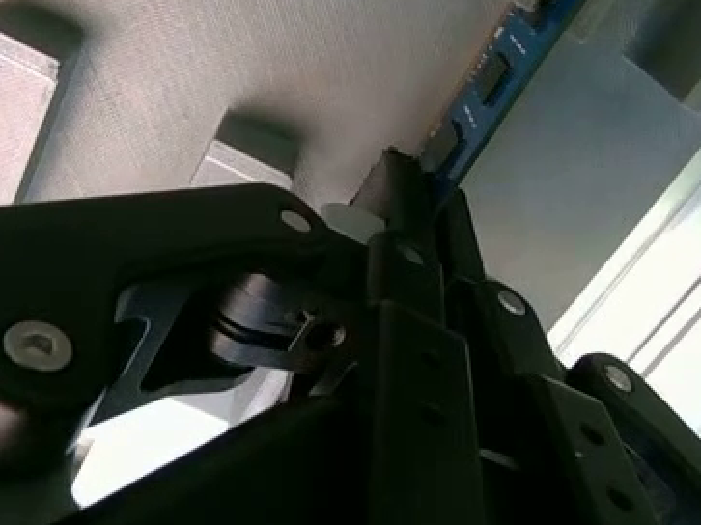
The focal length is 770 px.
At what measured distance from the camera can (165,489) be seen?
0.071m

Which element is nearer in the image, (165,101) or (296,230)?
(296,230)

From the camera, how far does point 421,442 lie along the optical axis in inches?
3.15

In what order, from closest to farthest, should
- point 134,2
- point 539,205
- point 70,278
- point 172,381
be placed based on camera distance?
point 70,278 < point 172,381 < point 134,2 < point 539,205

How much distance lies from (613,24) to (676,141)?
1.21 inches

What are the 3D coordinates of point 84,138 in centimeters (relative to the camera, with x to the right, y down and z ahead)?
(-5.4, -2.5, 15.6)

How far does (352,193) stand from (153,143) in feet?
0.139

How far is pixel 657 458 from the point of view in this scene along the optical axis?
107mm

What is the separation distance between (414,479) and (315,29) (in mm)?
97

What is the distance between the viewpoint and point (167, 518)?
0.067 meters

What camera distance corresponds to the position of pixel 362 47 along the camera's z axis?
0.147 meters

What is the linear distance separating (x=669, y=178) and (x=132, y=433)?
0.487ft

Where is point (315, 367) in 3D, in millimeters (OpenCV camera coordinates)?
(-5, 15, 107)

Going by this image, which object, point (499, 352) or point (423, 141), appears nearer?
point (499, 352)

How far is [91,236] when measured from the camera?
0.304ft

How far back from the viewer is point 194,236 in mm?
101

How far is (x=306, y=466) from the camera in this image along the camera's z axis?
7.9 cm

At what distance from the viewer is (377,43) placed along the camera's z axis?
146 millimetres

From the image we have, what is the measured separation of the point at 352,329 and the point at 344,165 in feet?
0.210

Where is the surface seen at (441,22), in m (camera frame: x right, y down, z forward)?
(0.017, -0.046, 0.144)

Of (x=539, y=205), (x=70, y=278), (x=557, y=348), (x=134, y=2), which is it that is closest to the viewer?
(x=70, y=278)

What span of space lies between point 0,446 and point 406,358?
4.5 cm

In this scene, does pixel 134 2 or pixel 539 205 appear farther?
pixel 539 205
